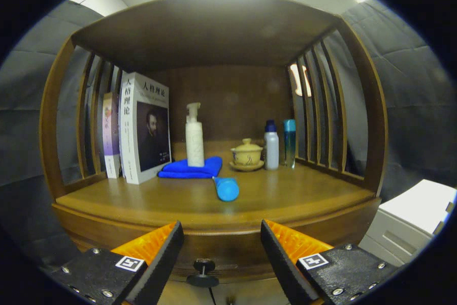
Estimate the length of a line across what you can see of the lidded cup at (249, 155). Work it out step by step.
Physical size ~ 6.9 cm
Edge pixels: (232, 155), (261, 155)
Apparent size = 261 - 232 = 29 px
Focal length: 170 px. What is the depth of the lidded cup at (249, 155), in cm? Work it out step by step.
Depth = focal length * physical size / apparent size = 170 * 6.9 / 29 = 40.4 cm
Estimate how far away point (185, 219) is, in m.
0.175
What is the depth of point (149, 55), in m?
0.351
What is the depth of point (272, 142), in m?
0.382
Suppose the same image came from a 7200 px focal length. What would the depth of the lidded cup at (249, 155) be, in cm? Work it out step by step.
Depth = focal length * physical size / apparent size = 7200 * 6.9 / 29 = 1713.1 cm
